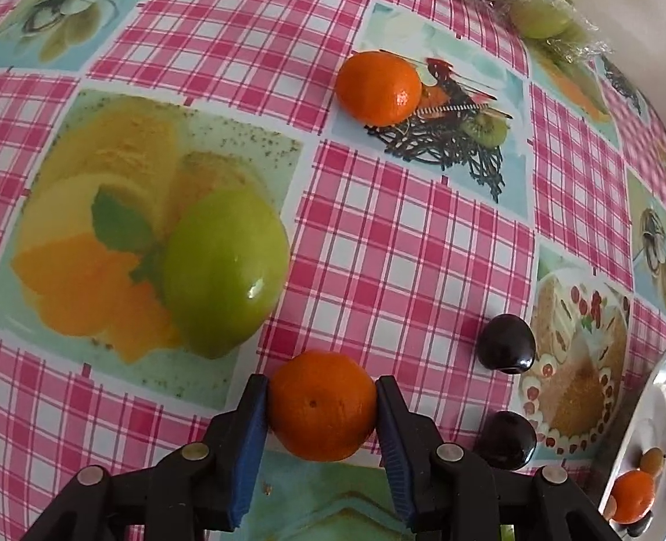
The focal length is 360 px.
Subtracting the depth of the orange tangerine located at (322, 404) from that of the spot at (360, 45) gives seven centimetres.
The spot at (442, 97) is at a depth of seventeen centimetres.
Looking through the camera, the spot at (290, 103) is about fifteen centimetres away.
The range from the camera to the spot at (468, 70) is nineteen centimetres.
